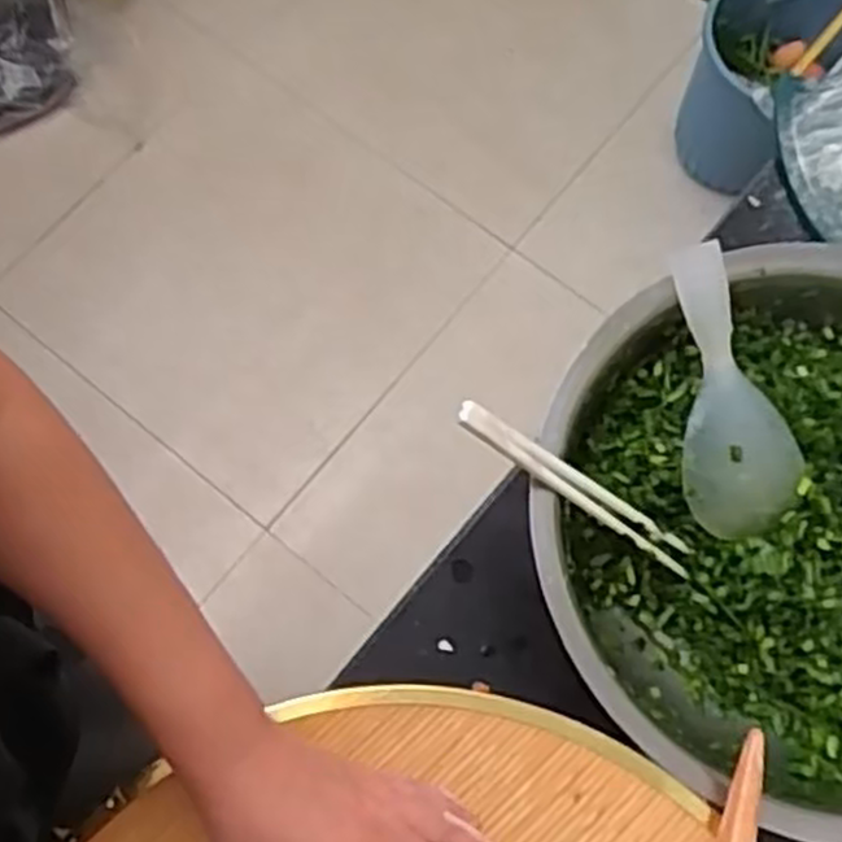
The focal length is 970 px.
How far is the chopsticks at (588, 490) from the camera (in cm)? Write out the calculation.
Edge pixels: (457, 418), (688, 572)
Physical span ≈ 16.2 cm
Span in pixels = √((688 - 457)² + (572 - 418)²) = 278 px
Depth = focal length · physical span / span in pixels = 970 · 16.2 / 278 = 56.5 cm
